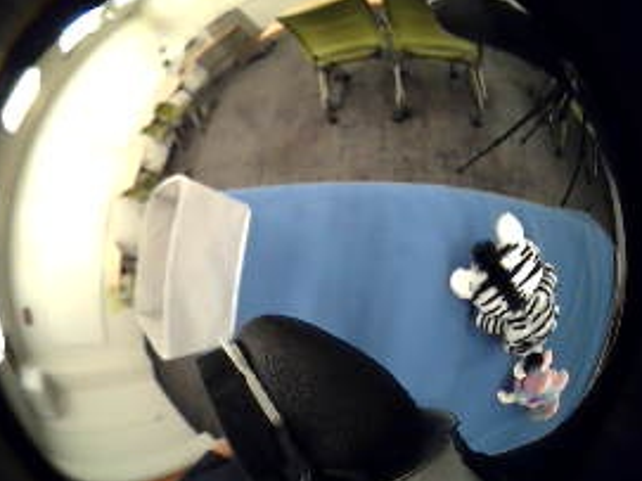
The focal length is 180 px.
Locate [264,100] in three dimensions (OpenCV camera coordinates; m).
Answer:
(-0.522, -1.484, 1.547)

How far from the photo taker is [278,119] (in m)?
1.41

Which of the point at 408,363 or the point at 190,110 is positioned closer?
the point at 408,363

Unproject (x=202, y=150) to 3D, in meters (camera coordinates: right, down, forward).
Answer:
(-1.433, -1.148, 1.810)

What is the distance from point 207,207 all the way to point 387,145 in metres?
1.11

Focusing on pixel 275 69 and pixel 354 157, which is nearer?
pixel 354 157

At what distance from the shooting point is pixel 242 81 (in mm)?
1815

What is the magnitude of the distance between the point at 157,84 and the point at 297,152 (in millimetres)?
3105

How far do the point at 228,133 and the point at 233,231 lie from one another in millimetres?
1937

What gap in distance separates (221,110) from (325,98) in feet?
5.63

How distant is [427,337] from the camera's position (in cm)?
23.5

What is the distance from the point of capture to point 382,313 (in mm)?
263

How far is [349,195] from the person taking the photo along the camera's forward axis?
0.31 meters

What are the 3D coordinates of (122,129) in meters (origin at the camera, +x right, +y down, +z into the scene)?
(-2.716, -1.618, 1.284)

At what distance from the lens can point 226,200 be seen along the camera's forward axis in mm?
322

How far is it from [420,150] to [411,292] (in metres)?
1.03

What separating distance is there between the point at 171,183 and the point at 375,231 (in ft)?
1.31

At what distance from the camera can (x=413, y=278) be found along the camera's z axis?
0.839 feet

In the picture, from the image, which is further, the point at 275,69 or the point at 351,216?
the point at 275,69

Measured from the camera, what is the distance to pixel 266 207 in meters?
0.37

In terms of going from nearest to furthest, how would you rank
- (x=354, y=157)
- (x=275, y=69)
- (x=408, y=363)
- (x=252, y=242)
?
(x=408, y=363), (x=252, y=242), (x=354, y=157), (x=275, y=69)

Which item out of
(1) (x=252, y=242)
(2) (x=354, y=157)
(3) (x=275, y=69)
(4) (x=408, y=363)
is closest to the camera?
(4) (x=408, y=363)

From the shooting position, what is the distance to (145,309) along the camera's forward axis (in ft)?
1.07
